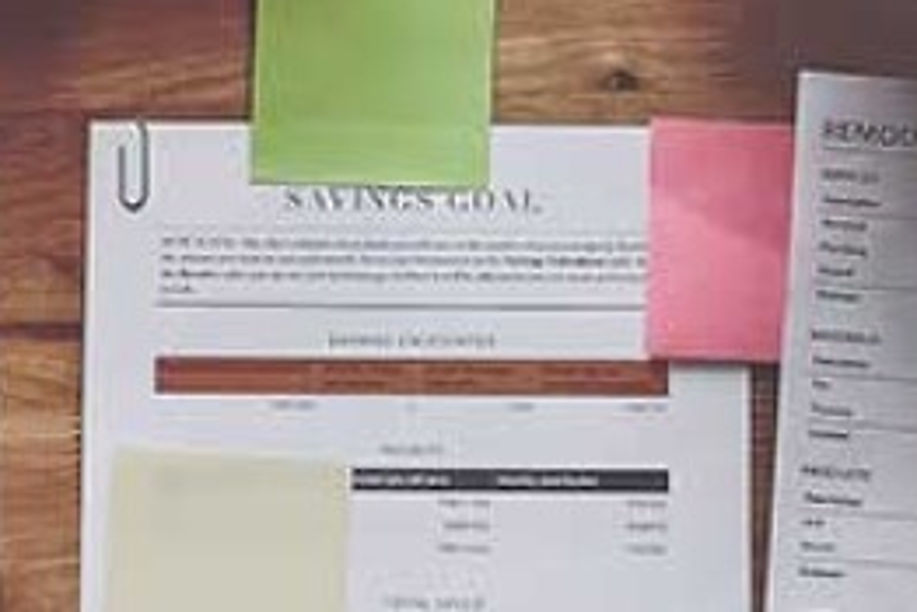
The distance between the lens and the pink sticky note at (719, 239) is 1.9 meters.
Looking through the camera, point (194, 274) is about 1.9 meters away.
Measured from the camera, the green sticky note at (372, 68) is 1.9 meters away.
